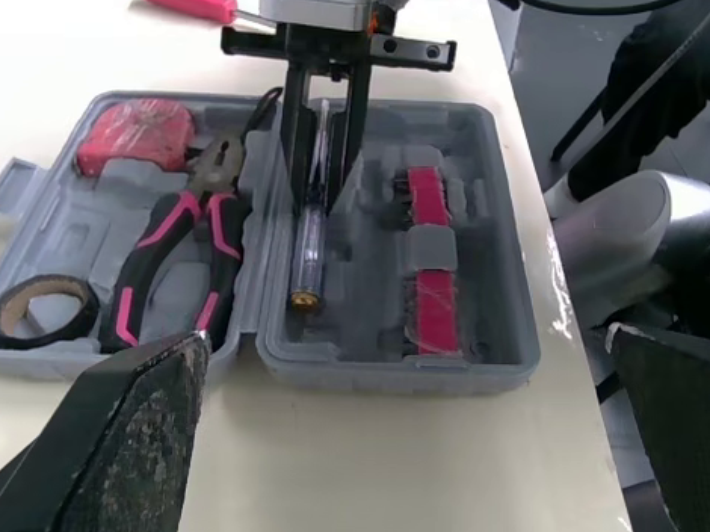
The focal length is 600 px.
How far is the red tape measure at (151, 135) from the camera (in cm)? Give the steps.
Physical size ~ 6.0 cm
Opposite edges: (82, 140), (193, 132)
Apparent size = sqrt((193 - 82)**2 + (140 - 132)**2) = 111 px
Distance = focal length * physical size / apparent size = 600 * 6.0 / 111 = 32.4 cm
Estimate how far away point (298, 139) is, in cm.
28.3
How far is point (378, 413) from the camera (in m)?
0.251
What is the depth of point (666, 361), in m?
0.086
